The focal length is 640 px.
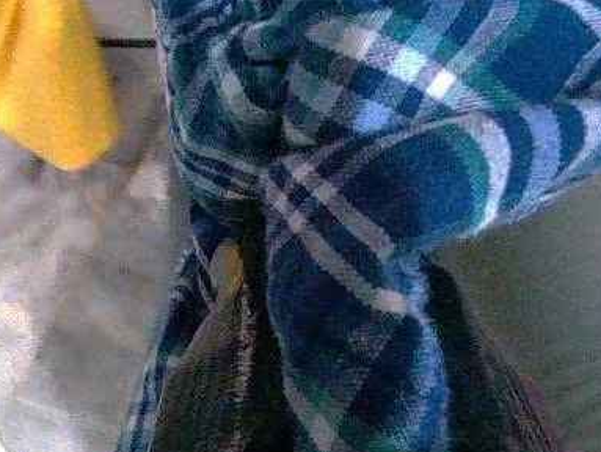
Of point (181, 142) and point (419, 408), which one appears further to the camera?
point (181, 142)

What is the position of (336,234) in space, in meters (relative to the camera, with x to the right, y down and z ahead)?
(0.003, 0.001, 0.062)

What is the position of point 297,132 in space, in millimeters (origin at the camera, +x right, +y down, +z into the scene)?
(0, -11, 72)

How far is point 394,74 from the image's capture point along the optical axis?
0.219 ft

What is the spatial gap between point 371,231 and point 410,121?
0.014 metres

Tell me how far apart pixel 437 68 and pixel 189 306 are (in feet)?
0.204

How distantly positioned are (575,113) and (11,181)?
40.45 inches

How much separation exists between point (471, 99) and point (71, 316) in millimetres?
858

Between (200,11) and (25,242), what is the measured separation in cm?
89.4

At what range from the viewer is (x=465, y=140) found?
0.063 m

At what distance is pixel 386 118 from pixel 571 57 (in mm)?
22

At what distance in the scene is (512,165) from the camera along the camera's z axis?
0.209ft

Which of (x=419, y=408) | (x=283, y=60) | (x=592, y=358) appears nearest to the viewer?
(x=419, y=408)

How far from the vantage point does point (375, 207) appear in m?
0.061

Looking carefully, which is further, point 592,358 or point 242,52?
point 592,358

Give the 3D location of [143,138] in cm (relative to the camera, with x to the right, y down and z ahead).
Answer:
(-26.8, -14.8, 106.8)

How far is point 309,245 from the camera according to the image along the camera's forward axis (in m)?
0.063

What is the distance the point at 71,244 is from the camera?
3.002ft

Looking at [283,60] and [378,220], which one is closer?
[378,220]

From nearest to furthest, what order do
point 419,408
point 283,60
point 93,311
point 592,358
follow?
point 419,408 → point 283,60 → point 592,358 → point 93,311

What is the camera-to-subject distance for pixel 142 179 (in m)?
1.008

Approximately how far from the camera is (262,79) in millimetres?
85

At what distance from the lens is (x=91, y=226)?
3.080ft
